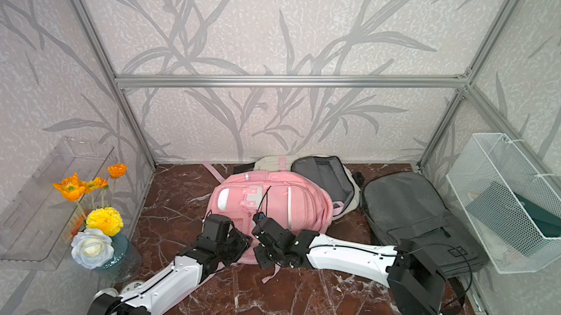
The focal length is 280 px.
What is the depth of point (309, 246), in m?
0.609
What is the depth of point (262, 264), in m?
0.766
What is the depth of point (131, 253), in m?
0.967
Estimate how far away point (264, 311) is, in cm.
84.3
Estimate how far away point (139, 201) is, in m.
1.165
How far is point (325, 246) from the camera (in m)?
0.590
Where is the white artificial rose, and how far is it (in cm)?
(99, 251), 61.3 cm
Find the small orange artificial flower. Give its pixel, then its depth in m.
(115, 171), 0.750 m
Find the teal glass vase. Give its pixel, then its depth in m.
(119, 270), 0.886 m
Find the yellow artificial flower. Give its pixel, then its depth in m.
(108, 220), 0.681 m
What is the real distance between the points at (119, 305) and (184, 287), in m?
0.133
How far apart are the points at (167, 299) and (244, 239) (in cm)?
29.3
